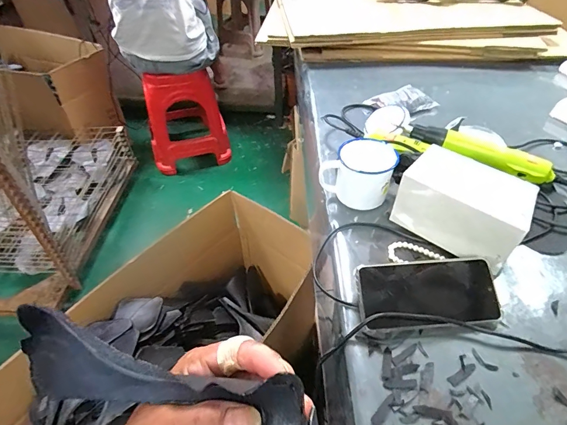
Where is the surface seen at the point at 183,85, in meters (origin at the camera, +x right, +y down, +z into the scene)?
(-0.463, -0.589, 1.687)

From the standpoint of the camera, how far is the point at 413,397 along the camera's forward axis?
1.218 ft

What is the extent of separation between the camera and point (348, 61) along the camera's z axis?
97.5cm

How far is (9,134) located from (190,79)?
86.6 cm

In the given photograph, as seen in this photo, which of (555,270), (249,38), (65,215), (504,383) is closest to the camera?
(504,383)

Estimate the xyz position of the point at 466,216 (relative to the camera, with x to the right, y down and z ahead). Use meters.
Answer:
(0.236, 0.005, 0.464)

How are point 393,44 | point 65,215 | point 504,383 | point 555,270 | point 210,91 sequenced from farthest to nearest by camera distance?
point 210,91, point 65,215, point 393,44, point 555,270, point 504,383

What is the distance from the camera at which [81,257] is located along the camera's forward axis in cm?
141.8

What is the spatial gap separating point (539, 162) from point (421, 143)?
0.613ft

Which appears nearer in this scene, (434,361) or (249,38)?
(434,361)

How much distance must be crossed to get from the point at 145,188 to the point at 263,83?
0.989 m

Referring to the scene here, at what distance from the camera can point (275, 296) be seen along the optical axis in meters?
1.224

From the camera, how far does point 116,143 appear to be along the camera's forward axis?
168.3 centimetres

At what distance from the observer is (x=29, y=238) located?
4.133ft

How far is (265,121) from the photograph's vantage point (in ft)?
7.369

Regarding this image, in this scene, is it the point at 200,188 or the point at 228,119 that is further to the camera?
the point at 228,119

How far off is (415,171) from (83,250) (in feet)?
4.461

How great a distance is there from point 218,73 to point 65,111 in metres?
0.933

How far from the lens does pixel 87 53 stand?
5.601 ft

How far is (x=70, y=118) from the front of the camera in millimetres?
1698

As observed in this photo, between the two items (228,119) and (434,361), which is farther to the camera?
(228,119)

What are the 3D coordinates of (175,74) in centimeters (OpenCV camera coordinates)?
(-48.4, -61.9, 163.2)

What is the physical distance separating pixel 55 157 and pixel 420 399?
1.806 metres
